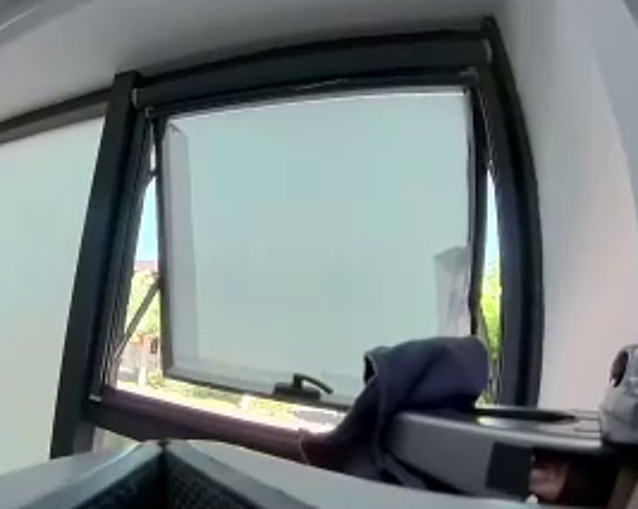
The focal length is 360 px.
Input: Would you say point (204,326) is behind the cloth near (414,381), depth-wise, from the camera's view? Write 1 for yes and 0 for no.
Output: 1
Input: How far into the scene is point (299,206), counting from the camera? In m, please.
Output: 0.920 meters
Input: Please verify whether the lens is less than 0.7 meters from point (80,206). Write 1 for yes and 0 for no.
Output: 0
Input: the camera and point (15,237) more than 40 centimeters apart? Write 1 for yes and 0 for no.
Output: 1
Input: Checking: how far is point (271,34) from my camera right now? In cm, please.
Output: 78.9 centimeters
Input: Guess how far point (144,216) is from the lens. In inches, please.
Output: 35.4 inches
